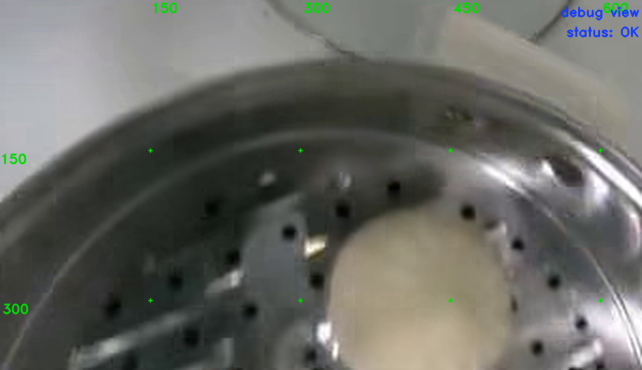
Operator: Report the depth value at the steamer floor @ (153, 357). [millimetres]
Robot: 252
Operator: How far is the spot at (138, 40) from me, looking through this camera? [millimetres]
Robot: 426
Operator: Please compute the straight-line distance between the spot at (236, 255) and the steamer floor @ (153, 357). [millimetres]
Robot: 51
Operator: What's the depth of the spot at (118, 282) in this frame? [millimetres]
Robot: 254
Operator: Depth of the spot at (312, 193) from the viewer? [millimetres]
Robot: 267
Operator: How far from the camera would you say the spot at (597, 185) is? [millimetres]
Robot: 218
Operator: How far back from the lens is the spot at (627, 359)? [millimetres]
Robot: 253
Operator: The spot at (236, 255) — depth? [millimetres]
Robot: 261
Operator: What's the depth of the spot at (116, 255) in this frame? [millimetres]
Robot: 253
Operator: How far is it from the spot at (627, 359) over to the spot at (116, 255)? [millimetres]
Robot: 220
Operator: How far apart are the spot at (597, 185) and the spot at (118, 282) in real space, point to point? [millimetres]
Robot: 188
